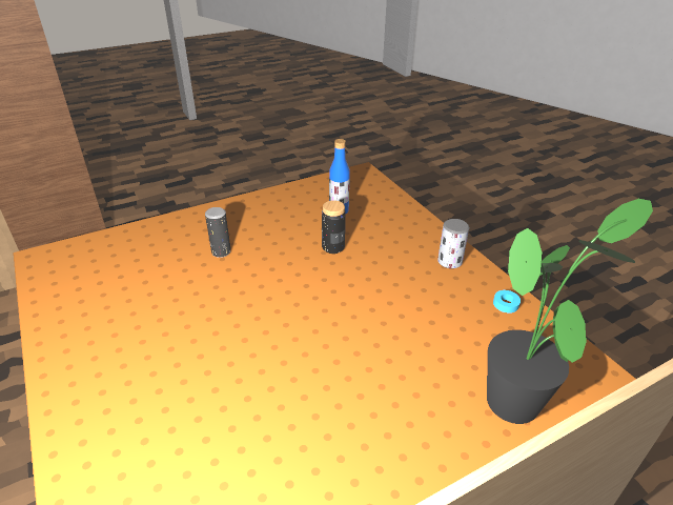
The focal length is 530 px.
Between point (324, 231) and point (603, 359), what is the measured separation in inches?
28.76

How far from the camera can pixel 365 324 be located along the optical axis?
1237 mm

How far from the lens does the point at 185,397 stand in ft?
3.509

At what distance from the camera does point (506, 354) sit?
99.5 centimetres

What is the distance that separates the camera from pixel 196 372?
1.119 metres

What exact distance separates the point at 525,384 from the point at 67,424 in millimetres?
865

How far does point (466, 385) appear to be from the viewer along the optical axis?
1100mm

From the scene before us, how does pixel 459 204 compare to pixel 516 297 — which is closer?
pixel 516 297

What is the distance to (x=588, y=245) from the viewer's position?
0.781 m

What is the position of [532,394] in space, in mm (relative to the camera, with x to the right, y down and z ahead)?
(350, 253, 940)

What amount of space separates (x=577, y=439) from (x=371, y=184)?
1084mm

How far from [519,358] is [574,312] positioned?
19.0 centimetres

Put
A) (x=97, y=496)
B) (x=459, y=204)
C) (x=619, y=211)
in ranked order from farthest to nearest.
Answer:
(x=459, y=204) → (x=97, y=496) → (x=619, y=211)

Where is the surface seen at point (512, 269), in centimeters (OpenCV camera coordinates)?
(26.5, 2.6, 79.0)

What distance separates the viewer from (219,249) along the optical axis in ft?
4.636

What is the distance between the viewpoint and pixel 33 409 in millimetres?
1042

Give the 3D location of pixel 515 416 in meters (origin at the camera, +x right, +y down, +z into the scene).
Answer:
(0.343, 0.313, 1.006)

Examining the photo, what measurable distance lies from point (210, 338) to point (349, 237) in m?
0.512

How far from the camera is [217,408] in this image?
3.439ft

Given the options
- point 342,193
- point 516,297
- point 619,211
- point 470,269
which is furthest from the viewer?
point 342,193

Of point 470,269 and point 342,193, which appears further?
point 342,193

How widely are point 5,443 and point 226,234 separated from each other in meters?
1.047
